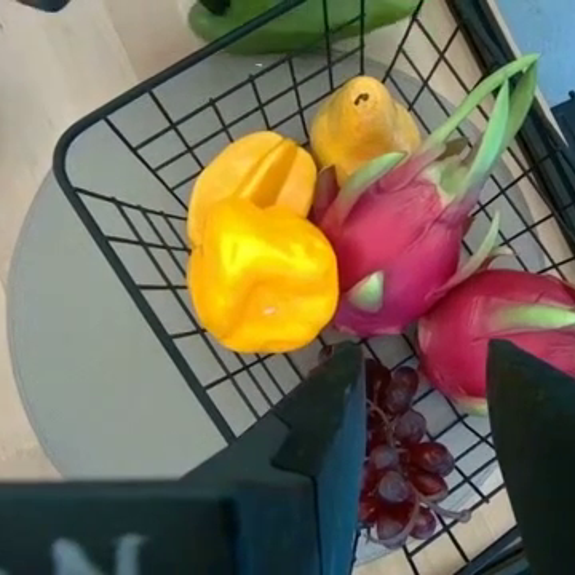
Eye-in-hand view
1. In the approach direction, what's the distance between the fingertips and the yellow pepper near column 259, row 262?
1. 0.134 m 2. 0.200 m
1.
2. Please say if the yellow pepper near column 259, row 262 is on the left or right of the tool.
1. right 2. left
2.
